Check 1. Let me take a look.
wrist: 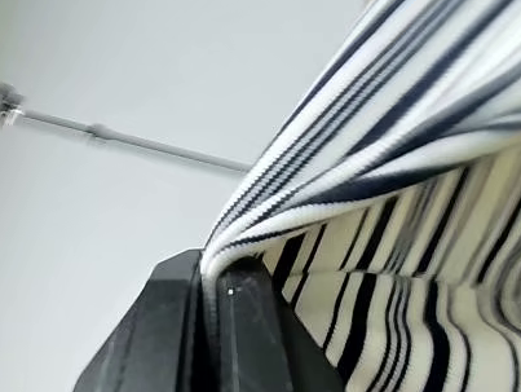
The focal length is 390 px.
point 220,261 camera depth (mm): 73
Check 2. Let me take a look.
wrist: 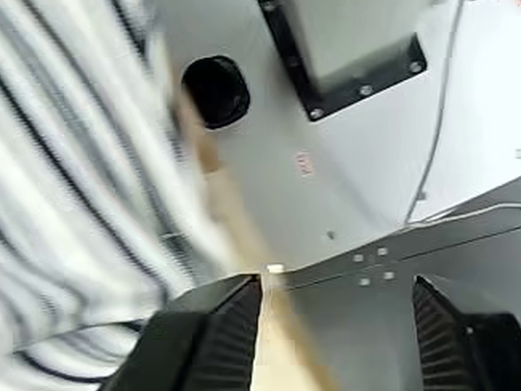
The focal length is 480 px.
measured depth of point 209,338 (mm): 71
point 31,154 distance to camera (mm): 146
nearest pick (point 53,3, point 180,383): point 180,383
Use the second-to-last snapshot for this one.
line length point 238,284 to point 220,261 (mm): 6
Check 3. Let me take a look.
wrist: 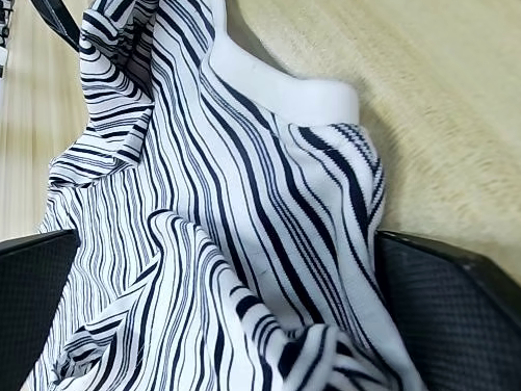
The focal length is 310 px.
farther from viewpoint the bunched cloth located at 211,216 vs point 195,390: bunched cloth located at 211,216
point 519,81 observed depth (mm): 87
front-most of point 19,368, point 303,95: point 19,368
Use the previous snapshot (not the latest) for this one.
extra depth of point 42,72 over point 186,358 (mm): 81
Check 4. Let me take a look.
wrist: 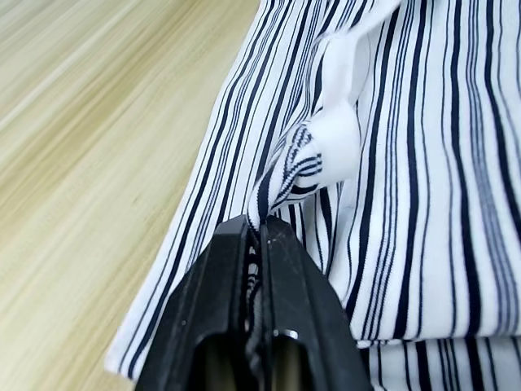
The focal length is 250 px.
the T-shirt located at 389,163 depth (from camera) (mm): 122
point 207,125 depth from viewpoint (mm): 166
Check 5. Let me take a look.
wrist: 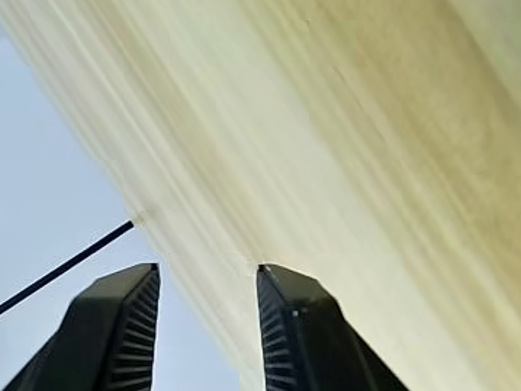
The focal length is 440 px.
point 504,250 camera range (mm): 104
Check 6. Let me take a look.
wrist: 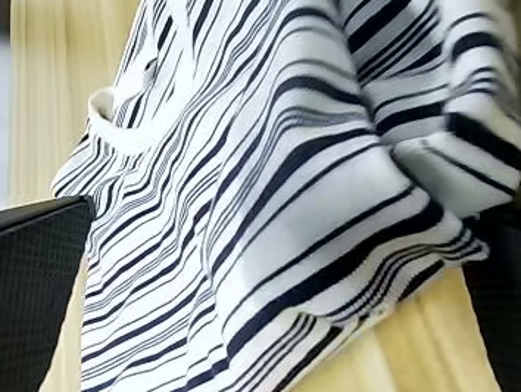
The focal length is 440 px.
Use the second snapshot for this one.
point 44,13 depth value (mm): 149
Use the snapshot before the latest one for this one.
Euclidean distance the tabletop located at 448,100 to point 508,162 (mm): 17
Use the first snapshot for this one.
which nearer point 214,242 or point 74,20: point 214,242
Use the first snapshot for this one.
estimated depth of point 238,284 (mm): 71
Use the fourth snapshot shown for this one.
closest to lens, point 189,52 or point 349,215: point 349,215
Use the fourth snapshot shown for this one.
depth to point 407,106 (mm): 136
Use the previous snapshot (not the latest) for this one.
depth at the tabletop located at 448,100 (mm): 97
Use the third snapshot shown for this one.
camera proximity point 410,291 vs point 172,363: point 410,291
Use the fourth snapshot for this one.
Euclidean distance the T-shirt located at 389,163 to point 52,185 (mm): 216
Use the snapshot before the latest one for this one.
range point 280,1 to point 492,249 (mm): 83
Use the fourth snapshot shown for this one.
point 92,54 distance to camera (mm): 258
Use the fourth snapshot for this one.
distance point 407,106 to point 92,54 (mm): 305
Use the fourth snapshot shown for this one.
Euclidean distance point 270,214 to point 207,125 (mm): 106
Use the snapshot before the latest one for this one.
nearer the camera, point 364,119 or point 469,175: point 469,175
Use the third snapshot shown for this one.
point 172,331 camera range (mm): 110
